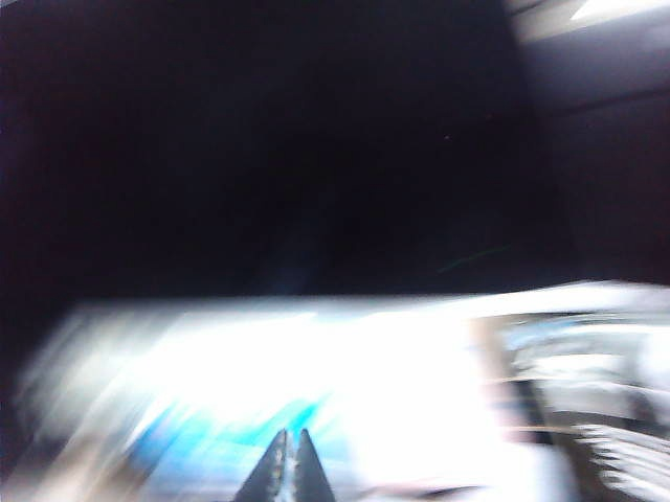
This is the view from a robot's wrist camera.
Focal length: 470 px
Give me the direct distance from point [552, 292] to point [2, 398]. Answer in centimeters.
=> around 60.8 cm
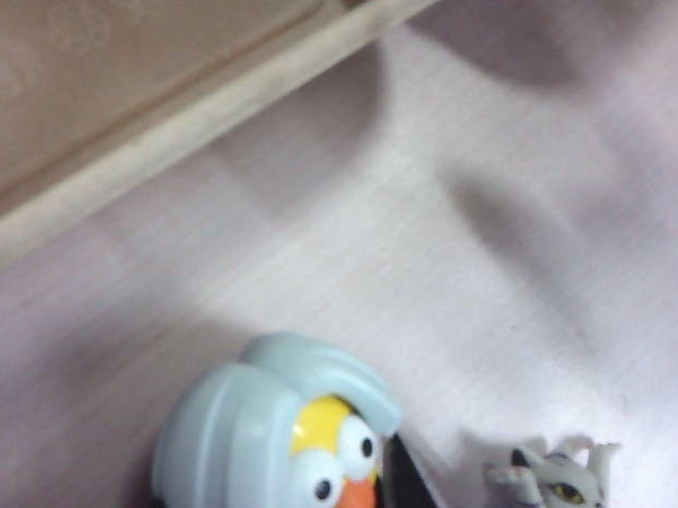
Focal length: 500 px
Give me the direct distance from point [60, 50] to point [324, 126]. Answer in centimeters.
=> around 5.9 cm
